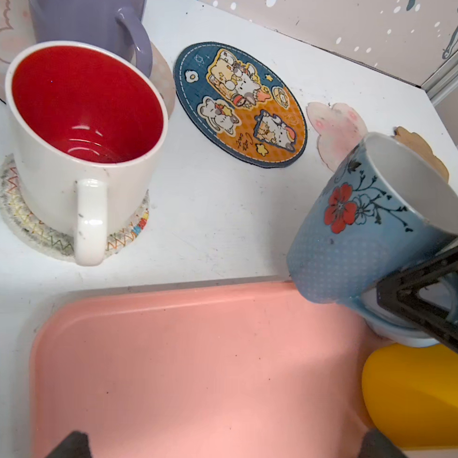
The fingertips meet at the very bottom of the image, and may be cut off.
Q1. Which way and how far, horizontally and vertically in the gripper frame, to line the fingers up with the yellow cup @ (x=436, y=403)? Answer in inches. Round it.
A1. To center the yellow cup @ (x=436, y=403) on the tool axis, the gripper moves 6 inches to the right and 4 inches down.

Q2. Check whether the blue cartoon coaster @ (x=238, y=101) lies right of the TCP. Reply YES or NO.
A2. YES

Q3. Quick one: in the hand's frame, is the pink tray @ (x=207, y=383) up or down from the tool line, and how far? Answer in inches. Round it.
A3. The TCP, moving up or down in the tool frame to center on the pink tray @ (x=207, y=383), needs to go 3 inches down.

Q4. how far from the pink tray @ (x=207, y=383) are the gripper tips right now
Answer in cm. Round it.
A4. My estimate: 14 centimetres.

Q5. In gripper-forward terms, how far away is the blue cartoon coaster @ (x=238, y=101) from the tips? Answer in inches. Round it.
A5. 14 inches along the approach axis.

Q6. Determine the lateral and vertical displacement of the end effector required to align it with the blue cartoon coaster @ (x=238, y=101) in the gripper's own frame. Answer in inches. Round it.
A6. Shift 1 inch to the right and 3 inches up.

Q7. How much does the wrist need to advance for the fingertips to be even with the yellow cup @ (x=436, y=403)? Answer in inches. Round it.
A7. Around 4 inches to go.

